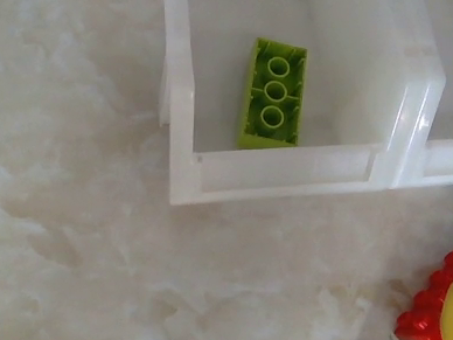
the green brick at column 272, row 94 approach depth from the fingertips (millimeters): 186
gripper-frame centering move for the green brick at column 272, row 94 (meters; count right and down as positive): 0.034, 0.026
